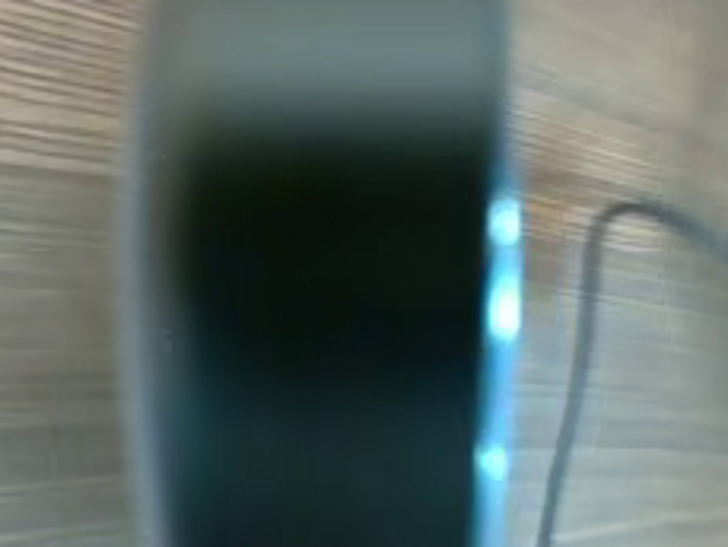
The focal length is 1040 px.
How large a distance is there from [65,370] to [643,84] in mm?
273

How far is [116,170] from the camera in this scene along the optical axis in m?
0.27

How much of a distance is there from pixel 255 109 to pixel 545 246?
0.35 meters

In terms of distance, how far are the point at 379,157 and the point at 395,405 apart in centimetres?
1.1

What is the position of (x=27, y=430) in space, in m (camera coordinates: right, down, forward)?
(-0.084, 0.039, 0.255)

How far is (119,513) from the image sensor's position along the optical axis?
27.4cm

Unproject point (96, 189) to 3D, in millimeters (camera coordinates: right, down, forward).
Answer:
(-68, -21, 264)

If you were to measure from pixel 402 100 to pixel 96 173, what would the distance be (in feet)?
0.75

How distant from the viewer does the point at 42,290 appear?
256 millimetres

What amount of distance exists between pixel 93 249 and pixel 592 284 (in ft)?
0.72

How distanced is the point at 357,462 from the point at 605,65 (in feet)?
1.26

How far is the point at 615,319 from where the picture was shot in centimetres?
42.5

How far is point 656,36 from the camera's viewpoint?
0.43 meters

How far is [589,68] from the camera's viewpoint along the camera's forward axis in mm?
401

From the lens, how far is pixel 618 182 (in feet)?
1.38

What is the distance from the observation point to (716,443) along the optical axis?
0.49 meters

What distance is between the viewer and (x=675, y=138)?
0.45 metres

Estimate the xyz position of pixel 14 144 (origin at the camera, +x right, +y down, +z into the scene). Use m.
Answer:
(-0.084, -0.031, 0.249)
